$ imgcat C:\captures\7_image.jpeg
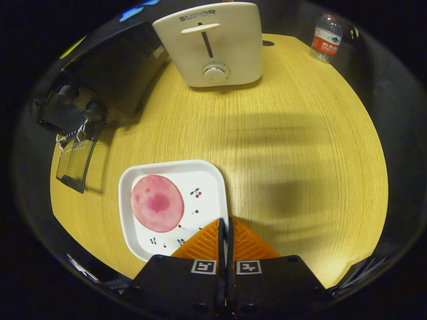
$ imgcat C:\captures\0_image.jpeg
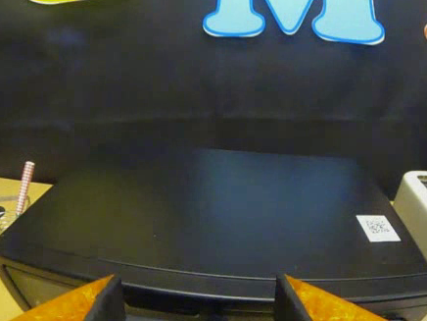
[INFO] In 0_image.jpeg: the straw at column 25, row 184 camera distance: 42 cm.
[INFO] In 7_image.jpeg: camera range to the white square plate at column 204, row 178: 17 cm.
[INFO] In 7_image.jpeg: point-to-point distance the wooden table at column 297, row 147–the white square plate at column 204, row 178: 12 cm.
